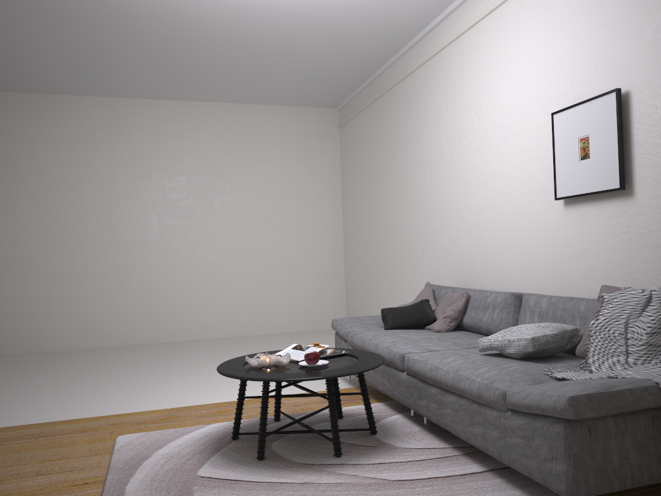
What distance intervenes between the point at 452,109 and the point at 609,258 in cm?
227

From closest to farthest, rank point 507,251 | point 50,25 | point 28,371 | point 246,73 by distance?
point 507,251
point 50,25
point 28,371
point 246,73

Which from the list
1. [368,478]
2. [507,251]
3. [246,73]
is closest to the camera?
[368,478]

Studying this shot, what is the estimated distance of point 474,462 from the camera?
276cm

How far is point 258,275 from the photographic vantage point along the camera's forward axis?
26.1ft

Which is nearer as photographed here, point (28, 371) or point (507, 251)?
point (507, 251)

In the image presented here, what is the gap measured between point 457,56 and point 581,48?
5.30 feet

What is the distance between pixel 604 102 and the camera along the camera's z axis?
3314 millimetres

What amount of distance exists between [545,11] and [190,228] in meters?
5.32

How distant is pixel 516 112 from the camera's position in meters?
4.24

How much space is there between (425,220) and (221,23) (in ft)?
8.79

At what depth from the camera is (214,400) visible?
429cm

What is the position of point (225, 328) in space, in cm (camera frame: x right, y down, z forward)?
(-174, 109, 780)

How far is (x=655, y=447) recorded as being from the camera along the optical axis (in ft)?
7.26

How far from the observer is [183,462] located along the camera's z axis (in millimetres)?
2905

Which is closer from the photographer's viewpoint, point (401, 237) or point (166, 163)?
point (401, 237)

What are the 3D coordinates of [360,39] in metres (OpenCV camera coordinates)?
(0.07, -2.10, 5.75)

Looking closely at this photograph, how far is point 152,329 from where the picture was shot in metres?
7.50

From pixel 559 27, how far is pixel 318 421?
2.98 meters

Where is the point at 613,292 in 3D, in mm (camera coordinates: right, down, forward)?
(1287, 216, 2829)

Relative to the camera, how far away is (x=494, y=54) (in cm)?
450

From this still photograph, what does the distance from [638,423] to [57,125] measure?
23.9ft

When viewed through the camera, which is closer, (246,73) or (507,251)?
(507,251)
